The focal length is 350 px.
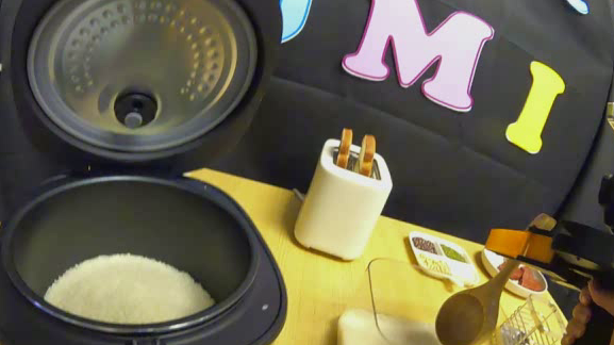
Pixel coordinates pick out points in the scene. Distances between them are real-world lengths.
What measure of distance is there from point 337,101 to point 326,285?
49.4 cm

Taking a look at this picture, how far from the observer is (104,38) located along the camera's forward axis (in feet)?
0.756

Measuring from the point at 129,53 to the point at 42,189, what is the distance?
16.4 centimetres

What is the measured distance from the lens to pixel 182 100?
12.07 inches

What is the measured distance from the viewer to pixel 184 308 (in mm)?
278

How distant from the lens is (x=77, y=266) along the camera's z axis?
275 mm

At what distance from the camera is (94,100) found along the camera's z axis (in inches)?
10.43

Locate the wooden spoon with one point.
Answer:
(470, 313)

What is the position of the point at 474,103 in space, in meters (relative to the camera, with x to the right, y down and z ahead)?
(0.449, -0.217, 0.814)

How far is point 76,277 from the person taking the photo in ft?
0.854

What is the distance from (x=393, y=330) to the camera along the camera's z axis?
0.403 metres

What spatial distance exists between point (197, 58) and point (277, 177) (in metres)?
0.574

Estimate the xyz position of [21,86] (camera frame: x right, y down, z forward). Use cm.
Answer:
(-23.5, -9.7, 20.8)

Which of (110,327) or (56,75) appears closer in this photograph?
(110,327)

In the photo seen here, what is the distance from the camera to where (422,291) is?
508 millimetres

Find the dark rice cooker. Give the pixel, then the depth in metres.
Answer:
[135, 297], 0.263 metres

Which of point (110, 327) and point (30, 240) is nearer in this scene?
point (110, 327)

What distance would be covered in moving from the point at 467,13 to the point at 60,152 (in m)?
0.934

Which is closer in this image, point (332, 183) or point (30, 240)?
point (30, 240)
